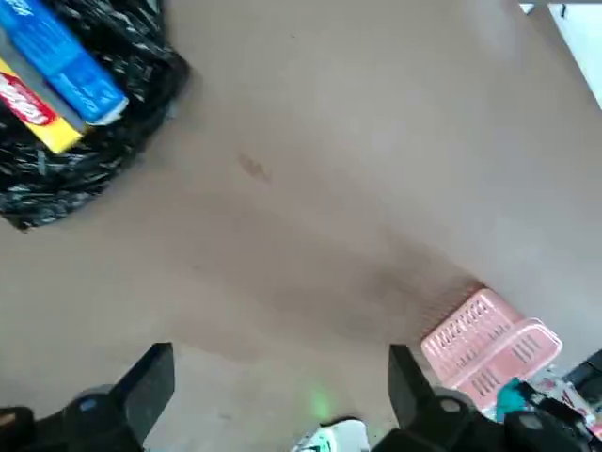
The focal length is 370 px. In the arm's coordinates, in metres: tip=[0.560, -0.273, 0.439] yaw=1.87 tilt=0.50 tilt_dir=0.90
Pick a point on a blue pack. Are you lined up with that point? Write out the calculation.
Blue pack: pixel (42, 40)
Where the gripper would land: (209, 116)
Offset right in the picture: about -0.161 m
Offset up in the picture: about 0.104 m
Picture right, in the arm's axes = (cos(yaw), sin(yaw)) = (cos(1.87), sin(1.87)) = (-0.295, 0.956)
Picture up, in the arm's axes = (-sin(yaw), cos(yaw)) = (-0.956, -0.295)
Move = offset right * picture right + offset up * picture up = -0.161 * (-0.295, 0.956) + 0.104 * (-0.956, -0.295) = (-0.052, -0.185) m
New position = tip + move = (0.560, -0.273) + (-0.052, -0.185) = (0.508, -0.458) m
Length of the move = sqrt((-0.052)^2 + (-0.185)^2) = 0.192 m
Lined up (within 0.02 m)? 0.192 >= 0.02, so no
